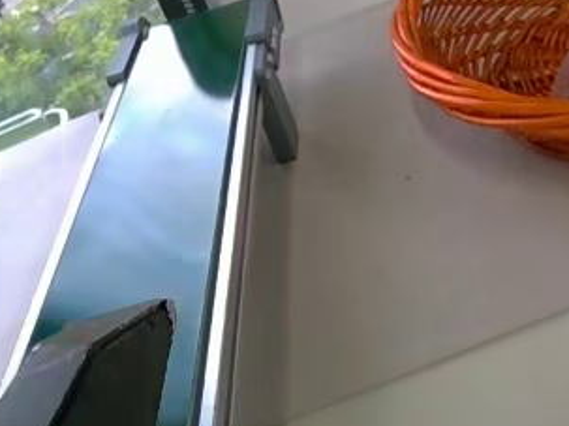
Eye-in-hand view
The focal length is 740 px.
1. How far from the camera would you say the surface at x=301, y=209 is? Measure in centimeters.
About 43.7 cm.
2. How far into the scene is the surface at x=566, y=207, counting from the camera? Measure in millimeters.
About 361 mm.
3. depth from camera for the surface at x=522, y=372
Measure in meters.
About 0.292 m.
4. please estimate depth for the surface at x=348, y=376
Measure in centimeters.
About 32.3 cm.
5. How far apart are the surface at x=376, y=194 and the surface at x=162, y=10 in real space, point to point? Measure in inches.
About 18.2 in.
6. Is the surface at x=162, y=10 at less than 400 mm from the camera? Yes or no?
No.
